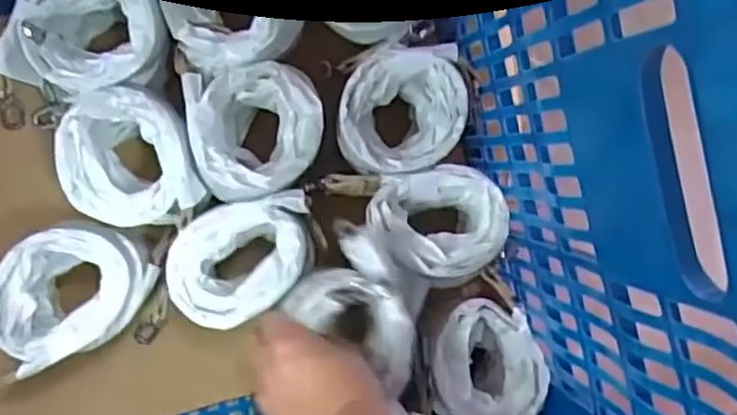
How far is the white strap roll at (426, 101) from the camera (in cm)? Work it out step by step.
Endpoints: (339, 108), (468, 108)
True span ≈ 9.8 cm
Apparent span = 468 − 339 = 129 px
Focal length ≈ 700 px
Distance = focal length × true span / apparent span = 700 × 9.8 / 129 = 53.2 cm
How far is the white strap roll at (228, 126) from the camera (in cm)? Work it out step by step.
Endpoints: (186, 127), (324, 127)
True span ≈ 10.5 cm
Apparent span = 324 − 186 = 138 px
Distance = focal length × true span / apparent span = 700 × 10.5 / 138 = 53.3 cm
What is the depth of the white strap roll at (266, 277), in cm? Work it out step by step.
Endpoints: (165, 260), (313, 260)
True span ≈ 11.4 cm
Apparent span = 313 − 165 = 148 px
Distance = focal length × true span / apparent span = 700 × 11.4 / 148 = 53.9 cm
